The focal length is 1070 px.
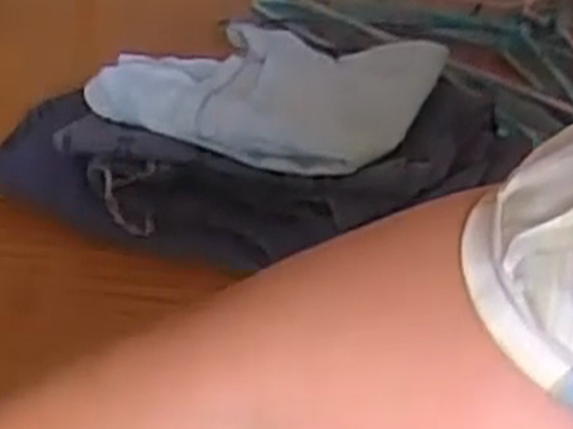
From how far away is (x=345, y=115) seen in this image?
0.684 meters

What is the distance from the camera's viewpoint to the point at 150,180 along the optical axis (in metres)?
0.657

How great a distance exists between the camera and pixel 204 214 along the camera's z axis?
2.046 feet

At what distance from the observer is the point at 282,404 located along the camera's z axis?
22.2 cm

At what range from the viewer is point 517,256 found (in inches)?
8.09

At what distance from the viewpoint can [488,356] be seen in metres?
0.211

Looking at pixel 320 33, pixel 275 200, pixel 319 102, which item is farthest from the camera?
pixel 320 33

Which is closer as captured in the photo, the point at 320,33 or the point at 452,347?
the point at 452,347

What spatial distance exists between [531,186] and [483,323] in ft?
0.096

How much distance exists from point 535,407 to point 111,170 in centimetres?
47.7

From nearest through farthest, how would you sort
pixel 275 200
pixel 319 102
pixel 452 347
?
pixel 452 347
pixel 275 200
pixel 319 102

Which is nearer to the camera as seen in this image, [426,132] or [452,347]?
[452,347]

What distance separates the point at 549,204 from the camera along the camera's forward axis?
20.9cm

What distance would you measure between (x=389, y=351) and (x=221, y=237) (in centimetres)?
41.1

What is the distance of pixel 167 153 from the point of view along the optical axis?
656mm

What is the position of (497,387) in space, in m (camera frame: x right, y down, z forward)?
(0.041, 0.034, 0.209)

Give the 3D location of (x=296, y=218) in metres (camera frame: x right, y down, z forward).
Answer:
(0.006, 0.003, 0.630)

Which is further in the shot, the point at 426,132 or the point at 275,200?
the point at 426,132

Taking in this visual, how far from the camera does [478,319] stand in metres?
0.214

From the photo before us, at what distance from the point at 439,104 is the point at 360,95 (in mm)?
58

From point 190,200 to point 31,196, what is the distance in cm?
12.5

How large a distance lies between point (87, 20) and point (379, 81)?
0.517 m

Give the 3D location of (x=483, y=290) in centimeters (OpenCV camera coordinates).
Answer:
(3.9, 1.5, 21.4)
